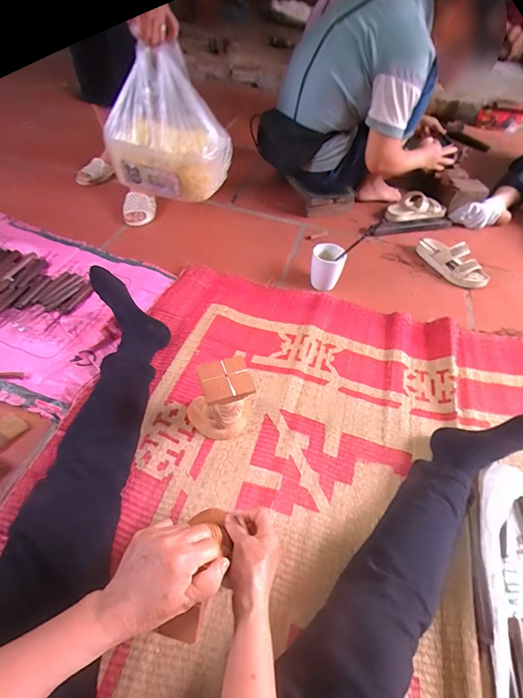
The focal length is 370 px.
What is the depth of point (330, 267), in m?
0.950
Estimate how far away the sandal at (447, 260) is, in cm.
107.8
